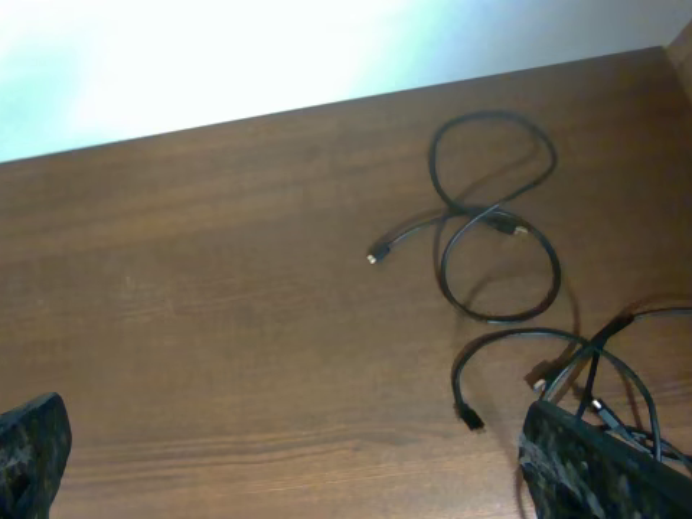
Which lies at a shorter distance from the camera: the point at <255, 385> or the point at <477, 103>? point at <255, 385>
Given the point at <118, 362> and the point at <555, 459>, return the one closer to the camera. point at <555, 459>
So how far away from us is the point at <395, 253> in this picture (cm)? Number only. 55.2
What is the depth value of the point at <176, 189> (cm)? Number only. 57.9
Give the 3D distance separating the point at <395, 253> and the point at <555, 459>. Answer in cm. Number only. 46.7
